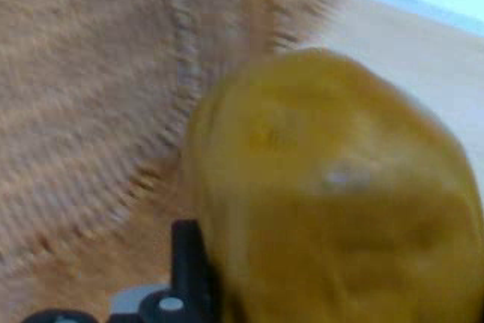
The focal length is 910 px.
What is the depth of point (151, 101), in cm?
39.8
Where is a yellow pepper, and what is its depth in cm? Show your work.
Location: (338, 199)
Endpoints: (217, 268), (479, 202)
Span in the image = sqrt((479 - 217)^2 + (268 - 202)^2) = 270 px
Physical span: about 4.4 cm
Depth = focal length * physical span / span in the image = 910 * 4.4 / 270 = 14.8 cm
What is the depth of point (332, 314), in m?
0.143
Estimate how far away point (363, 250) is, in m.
0.143
